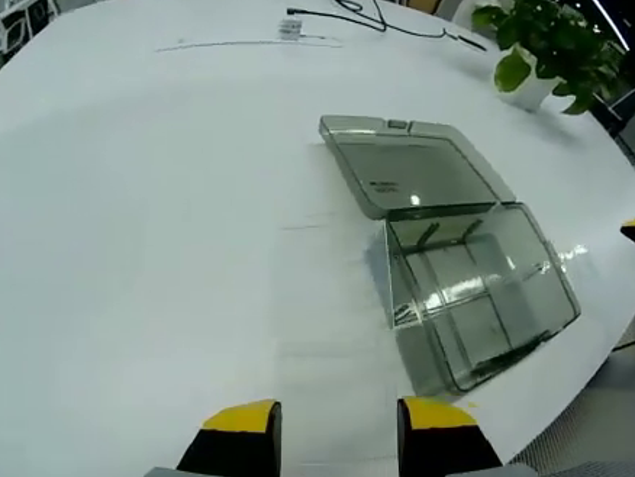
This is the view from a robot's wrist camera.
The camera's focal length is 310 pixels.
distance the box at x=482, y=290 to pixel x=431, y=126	0.178 m
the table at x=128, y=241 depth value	0.190 m
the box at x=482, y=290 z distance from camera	0.228 m
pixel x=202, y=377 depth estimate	0.155 m
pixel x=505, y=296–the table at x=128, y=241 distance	0.310 m
